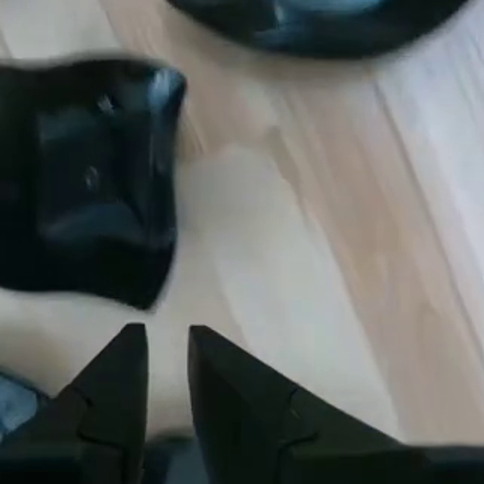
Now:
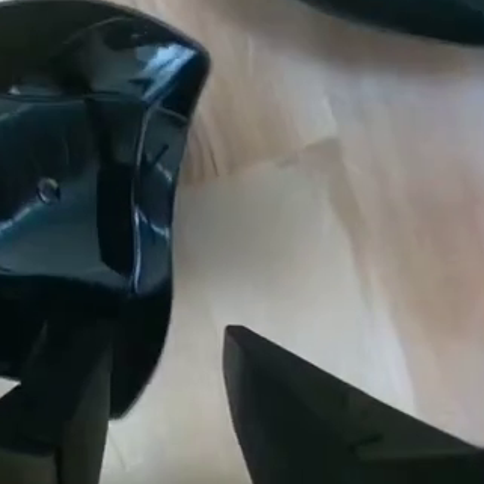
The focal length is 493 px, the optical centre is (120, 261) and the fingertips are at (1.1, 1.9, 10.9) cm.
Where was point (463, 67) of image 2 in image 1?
[343, 73]
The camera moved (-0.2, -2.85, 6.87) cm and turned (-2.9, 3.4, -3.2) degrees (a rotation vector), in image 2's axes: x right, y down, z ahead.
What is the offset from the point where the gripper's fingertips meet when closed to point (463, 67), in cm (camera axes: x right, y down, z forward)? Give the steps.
Match in image 1: (343, 73)
Lens distortion: small
Without the rotation = (343, 73) rotated by (2.9, -3.4, 3.2) degrees = (323, 61)
Parallax in x = 323 - 463 = -140 px
Pixels from centre = 323 - 120 = 203 px
Depth = (focal length × move right - pixels from centre × move ahead) / parallax = (493 × (-0.2) - 203 × 6.87) / (-140) = (-98.6 - 1394.61) / (-140) = -1493.21 / (-140) = 10.7 cm
Right of the camera = (x - centre x) × depth / focal length = (463 - 120) × 10.7 / 493 = 7.4 cm
Down from the camera = (y - centre y) × depth / focal length = (67 - 261) × 10.7 / 493 = -4.2 cm
From the fingertips = (right, down, depth) - fingertips = (7.4, -4.2, 10.7) - (1.1, 1.9, 10.9) = (6.3, -6.1, -0.2) cm
Between the fingers? no
